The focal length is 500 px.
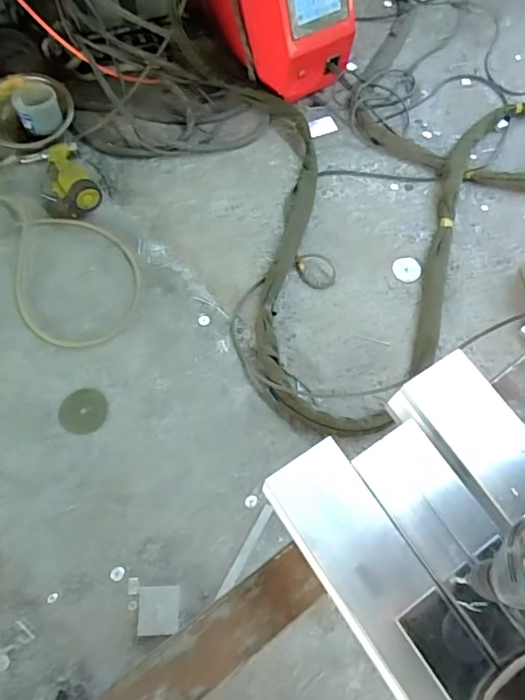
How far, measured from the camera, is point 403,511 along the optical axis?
61.6cm

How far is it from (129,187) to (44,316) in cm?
44.3

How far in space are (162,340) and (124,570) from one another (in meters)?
0.54

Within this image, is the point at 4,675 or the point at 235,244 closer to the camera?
the point at 4,675

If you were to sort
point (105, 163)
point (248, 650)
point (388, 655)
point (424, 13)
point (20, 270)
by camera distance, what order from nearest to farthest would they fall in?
1. point (388, 655)
2. point (248, 650)
3. point (20, 270)
4. point (105, 163)
5. point (424, 13)

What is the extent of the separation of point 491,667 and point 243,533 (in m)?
0.64

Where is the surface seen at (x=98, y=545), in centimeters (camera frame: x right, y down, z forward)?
(-35.6, 42.3, 109.2)

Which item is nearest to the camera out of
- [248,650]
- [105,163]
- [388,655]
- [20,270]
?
[388,655]

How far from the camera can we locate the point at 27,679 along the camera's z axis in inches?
39.57

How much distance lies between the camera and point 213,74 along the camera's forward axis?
61.36 inches

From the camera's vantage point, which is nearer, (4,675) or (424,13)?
(4,675)

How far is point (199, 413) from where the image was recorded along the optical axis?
4.030ft

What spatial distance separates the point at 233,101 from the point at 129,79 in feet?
1.04

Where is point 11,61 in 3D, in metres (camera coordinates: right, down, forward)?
(-0.809, -0.929, 1.625)

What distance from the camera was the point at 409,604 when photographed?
57.2cm

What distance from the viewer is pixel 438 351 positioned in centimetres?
129.7

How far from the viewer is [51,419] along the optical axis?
1199mm

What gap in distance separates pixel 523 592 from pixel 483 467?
0.24 m

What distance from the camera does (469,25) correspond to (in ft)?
6.29

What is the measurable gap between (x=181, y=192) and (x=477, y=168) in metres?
0.90

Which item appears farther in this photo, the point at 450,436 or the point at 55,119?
the point at 55,119

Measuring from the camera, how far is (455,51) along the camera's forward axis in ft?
6.02

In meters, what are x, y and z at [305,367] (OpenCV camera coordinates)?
(0.109, 0.045, 1.269)
